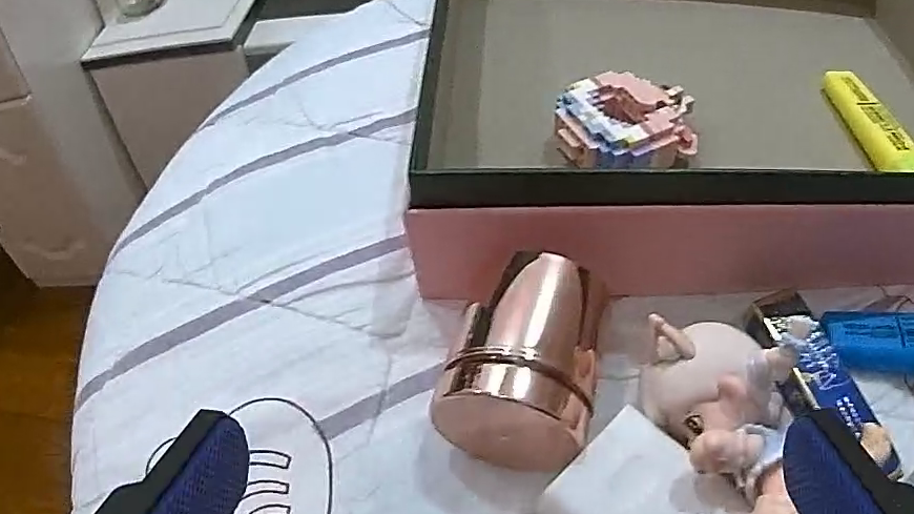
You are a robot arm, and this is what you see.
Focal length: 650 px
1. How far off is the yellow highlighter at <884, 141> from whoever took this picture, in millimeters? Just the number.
267
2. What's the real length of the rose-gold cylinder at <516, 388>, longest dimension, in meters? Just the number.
0.066
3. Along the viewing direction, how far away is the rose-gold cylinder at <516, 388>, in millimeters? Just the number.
168
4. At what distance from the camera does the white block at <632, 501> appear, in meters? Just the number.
0.164
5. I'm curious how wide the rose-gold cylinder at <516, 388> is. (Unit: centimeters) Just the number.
4.1
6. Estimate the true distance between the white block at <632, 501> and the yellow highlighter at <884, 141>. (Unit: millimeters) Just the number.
210
